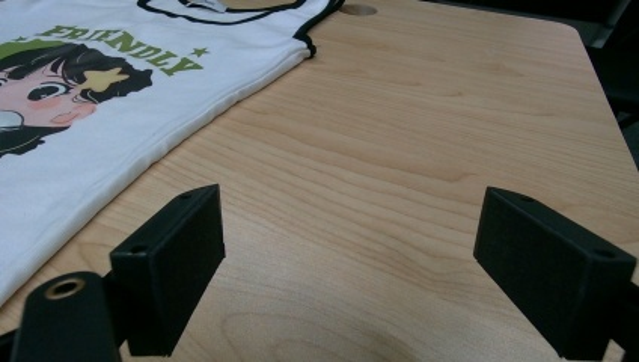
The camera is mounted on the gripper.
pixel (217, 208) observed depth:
9.2 cm
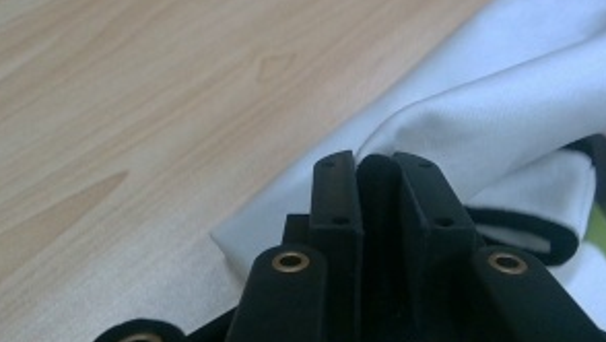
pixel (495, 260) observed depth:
6.9 cm
